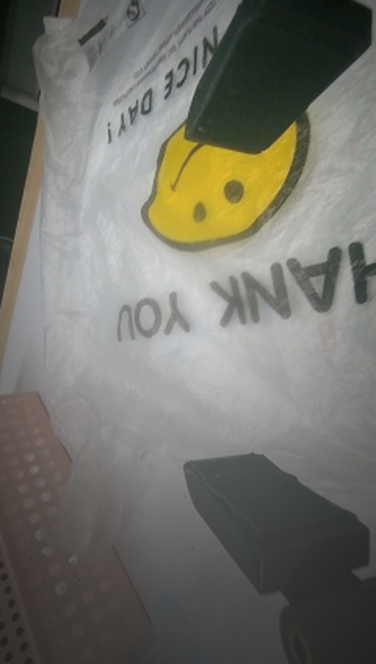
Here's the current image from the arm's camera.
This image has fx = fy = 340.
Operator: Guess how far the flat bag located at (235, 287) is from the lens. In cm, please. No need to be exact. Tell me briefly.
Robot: About 19 cm.
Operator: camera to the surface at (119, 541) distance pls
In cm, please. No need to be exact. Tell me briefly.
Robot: Close to 30 cm.
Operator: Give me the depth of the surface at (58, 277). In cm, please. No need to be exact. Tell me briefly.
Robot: Approximately 33 cm.
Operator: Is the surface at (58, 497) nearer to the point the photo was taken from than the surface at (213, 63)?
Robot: no
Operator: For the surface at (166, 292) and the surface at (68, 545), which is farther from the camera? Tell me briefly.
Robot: The more distant is the surface at (68, 545).
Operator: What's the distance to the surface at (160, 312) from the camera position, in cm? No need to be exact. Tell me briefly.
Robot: The surface at (160, 312) sits about 24 cm away.
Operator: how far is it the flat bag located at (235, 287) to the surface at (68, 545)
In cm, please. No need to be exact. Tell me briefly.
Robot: About 26 cm apart.
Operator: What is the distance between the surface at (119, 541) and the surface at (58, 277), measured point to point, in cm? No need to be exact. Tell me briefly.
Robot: It's about 25 cm.
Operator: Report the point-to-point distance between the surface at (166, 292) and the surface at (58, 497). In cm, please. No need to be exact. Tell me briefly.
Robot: Roughly 22 cm in a straight line.
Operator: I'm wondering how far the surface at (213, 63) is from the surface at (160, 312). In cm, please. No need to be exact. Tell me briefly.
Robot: roughly 17 cm
